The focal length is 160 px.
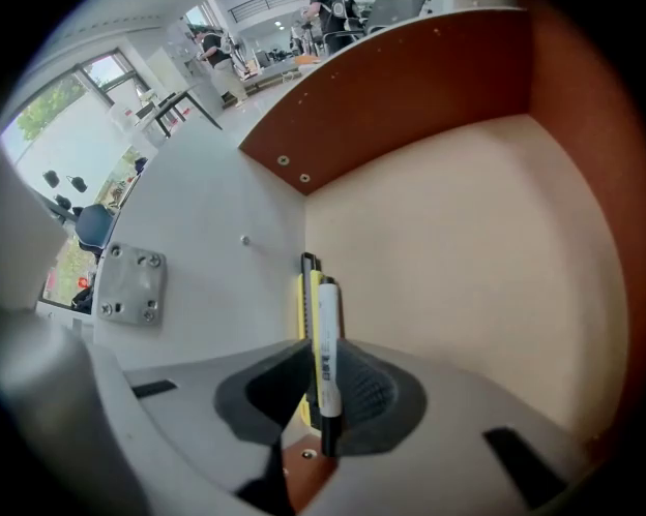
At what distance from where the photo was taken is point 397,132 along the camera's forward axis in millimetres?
114

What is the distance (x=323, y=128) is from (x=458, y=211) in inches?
5.12

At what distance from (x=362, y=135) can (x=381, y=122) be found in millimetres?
22

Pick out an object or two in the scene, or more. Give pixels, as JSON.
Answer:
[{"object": "white marker pen", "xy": [328, 335]}, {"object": "drawer floor", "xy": [459, 253]}, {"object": "yellow utility knife", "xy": [306, 294]}]

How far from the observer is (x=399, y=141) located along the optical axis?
114 mm

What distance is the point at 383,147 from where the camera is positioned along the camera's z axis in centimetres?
12.1

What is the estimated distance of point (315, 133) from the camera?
0.117 m

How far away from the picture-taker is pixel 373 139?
0.117 metres

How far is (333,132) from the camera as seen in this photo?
12.4cm

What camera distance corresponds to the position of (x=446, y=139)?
10.3 centimetres

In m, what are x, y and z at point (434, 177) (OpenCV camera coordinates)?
(0.089, -0.066, 0.103)

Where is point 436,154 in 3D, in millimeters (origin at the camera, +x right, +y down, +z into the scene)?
(99, -91, 105)

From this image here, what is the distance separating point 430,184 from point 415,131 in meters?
0.053

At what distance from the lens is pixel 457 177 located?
9.4cm

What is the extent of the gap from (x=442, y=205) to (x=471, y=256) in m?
0.044
